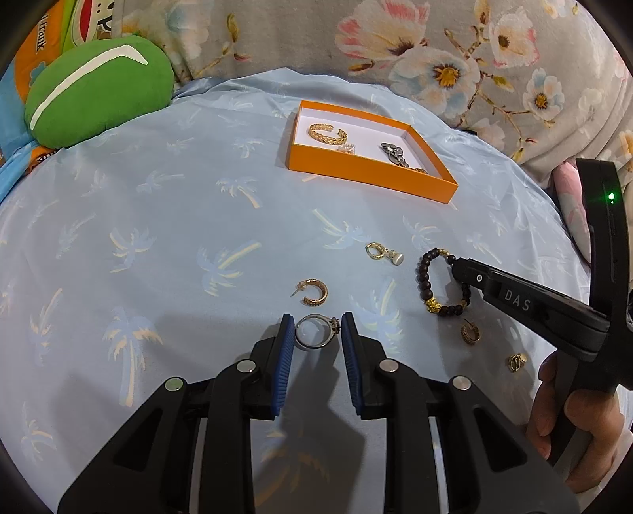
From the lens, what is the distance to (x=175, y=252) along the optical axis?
14.8 centimetres

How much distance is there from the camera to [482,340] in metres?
0.15

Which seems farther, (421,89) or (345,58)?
(421,89)

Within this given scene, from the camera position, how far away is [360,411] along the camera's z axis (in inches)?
2.47

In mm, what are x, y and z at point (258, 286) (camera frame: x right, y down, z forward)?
(-36, 18, 145)

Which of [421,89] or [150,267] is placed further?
[421,89]

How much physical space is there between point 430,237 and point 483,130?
54.3 centimetres

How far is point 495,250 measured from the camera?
236 mm

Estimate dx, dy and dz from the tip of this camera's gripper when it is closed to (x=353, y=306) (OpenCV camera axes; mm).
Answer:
(23, -3, 19)

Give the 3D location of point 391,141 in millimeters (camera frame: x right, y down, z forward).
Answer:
(129, -199, 374)

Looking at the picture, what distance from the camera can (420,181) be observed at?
25.4cm

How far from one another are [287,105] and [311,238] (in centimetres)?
32.8

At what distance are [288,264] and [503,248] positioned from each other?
0.27 meters

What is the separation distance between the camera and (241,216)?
0.18 m

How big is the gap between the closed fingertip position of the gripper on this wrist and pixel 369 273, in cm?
6.0

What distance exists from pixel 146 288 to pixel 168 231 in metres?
0.05

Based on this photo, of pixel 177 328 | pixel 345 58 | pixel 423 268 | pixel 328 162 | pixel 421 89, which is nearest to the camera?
pixel 177 328

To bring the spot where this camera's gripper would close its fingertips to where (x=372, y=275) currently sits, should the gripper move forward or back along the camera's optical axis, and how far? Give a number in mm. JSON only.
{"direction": "forward", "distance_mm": 40}

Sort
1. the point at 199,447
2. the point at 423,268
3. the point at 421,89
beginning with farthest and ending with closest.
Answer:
the point at 421,89 > the point at 423,268 > the point at 199,447

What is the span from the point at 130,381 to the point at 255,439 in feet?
0.23

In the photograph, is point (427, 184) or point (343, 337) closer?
point (343, 337)

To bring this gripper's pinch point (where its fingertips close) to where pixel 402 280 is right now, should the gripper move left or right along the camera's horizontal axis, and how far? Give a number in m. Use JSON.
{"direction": "right", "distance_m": 0.064}

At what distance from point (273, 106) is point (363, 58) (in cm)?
23.3

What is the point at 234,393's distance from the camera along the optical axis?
0.06m

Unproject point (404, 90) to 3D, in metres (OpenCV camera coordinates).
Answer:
(0.203, -0.384, 0.439)

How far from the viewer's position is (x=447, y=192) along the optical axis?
264mm

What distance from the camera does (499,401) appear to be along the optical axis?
0.11 meters
